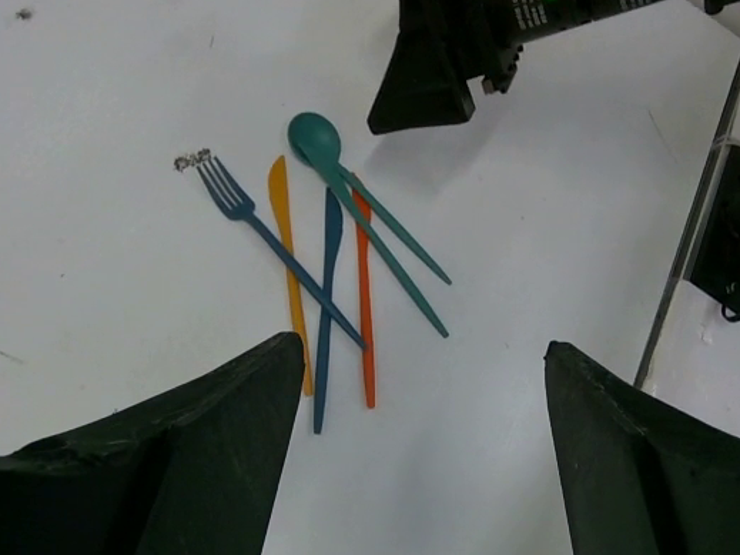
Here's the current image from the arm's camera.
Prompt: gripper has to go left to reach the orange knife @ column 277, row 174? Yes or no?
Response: yes

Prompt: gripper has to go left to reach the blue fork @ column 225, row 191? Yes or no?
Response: yes

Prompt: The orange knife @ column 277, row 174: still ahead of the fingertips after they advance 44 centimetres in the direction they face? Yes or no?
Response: no

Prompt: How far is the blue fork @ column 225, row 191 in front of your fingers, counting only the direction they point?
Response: 0.230 metres

